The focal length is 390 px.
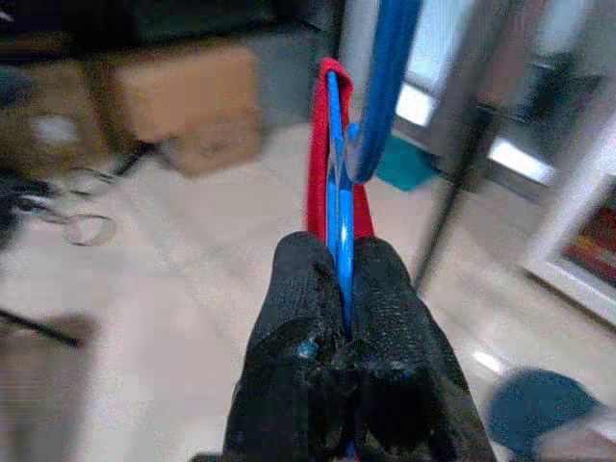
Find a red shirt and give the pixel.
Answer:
(316, 154)

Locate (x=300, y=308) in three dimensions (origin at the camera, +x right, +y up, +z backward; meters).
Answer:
(-0.001, -0.013, -0.065)

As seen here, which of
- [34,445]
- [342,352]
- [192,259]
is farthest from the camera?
[192,259]

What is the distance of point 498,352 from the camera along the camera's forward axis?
96.6 centimetres

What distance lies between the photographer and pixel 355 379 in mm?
59

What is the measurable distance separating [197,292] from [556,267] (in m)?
0.96

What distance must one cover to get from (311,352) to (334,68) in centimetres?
11.4

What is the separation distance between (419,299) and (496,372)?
3.333 feet

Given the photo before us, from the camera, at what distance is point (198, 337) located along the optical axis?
3.077ft

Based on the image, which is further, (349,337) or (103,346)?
(103,346)

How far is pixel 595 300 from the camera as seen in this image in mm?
1008

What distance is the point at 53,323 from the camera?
0.92 metres

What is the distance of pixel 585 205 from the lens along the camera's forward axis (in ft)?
3.05

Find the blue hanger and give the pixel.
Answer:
(379, 87)

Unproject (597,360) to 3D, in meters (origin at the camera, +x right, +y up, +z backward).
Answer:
(0.713, -0.326, -0.963)

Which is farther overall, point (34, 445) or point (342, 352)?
point (34, 445)

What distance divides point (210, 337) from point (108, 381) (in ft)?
0.77

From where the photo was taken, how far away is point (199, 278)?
41.86 inches

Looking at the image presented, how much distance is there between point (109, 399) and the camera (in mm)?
836
